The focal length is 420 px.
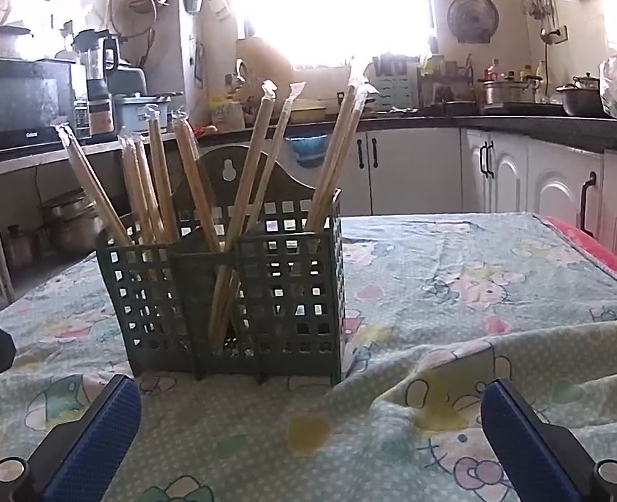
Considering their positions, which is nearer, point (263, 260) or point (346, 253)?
point (263, 260)

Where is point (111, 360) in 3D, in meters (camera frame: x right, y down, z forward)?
(-0.174, 0.095, 0.335)

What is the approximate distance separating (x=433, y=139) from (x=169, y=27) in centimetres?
150.7

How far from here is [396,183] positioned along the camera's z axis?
1818 millimetres

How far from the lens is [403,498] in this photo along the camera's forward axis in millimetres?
177

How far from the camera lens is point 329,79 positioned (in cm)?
226.4

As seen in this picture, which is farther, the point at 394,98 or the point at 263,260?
the point at 394,98

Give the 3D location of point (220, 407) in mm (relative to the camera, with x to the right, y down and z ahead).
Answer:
(-59, 105, 267)

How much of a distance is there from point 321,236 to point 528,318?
0.211m

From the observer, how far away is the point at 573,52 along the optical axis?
1481 mm

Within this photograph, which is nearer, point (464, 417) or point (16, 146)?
point (464, 417)

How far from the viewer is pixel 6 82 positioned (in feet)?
2.800

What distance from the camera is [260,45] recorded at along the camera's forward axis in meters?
2.258

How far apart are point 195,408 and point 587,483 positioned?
253 millimetres

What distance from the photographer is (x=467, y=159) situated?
1661 millimetres

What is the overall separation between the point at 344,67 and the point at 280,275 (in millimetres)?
2239

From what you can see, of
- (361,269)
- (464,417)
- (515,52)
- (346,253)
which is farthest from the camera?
(515,52)

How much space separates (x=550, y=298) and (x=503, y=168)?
94.3 cm

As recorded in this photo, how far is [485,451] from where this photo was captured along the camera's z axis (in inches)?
7.93

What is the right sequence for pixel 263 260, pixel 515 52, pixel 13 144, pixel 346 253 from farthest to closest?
pixel 515 52 > pixel 13 144 > pixel 346 253 > pixel 263 260

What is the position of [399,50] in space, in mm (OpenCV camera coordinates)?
(517, -1145, 2190)

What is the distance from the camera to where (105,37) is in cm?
129.9

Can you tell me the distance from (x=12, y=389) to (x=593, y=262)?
2.052 ft
